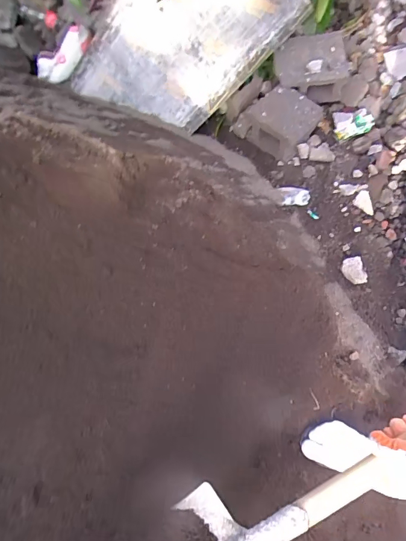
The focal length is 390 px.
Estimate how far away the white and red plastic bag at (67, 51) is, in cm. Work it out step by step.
Edges: (37, 77), (88, 32)
Actual size ≈ 23.0 cm
Size in pixels = √((88 - 37)² + (77 - 32)²) = 68 px
Depth = focal length · actual size / size in pixels = 390 · 23.0 / 68 = 131.9 cm
